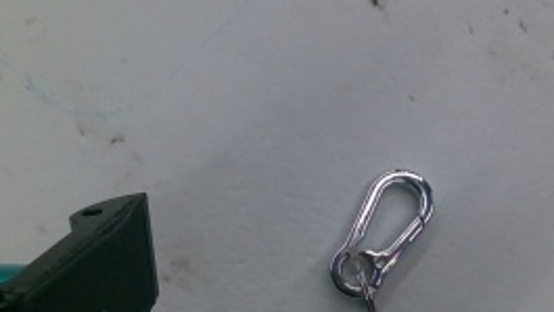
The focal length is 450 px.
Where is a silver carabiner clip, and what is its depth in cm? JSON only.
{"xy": [373, 260], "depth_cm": 15.4}
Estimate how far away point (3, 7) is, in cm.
18.3
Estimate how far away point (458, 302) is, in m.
0.151
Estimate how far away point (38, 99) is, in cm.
17.2
